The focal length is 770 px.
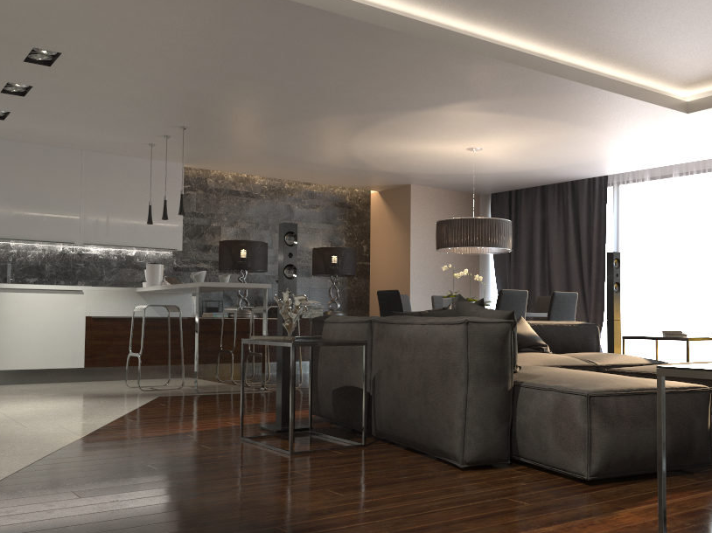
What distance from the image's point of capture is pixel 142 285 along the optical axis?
9.27 m

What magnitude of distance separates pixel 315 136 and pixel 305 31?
2826mm

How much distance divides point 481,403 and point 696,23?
328cm

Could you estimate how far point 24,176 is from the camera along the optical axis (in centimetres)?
835

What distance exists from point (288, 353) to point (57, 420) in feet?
5.41

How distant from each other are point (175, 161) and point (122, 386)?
111 inches

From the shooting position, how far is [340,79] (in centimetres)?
592

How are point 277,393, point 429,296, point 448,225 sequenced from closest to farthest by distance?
1. point 277,393
2. point 448,225
3. point 429,296

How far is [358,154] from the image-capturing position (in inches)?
336

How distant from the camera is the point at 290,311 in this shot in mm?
4341

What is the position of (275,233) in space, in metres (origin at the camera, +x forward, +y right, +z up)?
(10.28, -1.05, 0.43)

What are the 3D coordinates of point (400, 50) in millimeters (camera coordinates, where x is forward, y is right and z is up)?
(5228, 304, 1464)

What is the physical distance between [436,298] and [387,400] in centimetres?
496

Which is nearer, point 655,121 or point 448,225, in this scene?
point 655,121

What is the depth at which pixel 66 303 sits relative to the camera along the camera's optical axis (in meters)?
8.17

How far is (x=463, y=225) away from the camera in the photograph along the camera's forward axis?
7.73 meters

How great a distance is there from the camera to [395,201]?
10596 mm

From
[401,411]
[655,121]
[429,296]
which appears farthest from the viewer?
[429,296]

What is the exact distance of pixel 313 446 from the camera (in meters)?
4.11

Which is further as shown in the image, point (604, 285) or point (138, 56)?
point (604, 285)

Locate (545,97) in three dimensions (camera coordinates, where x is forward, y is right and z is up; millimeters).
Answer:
(6206, 1547, 1381)

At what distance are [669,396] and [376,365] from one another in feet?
5.20

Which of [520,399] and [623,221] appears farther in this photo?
[623,221]
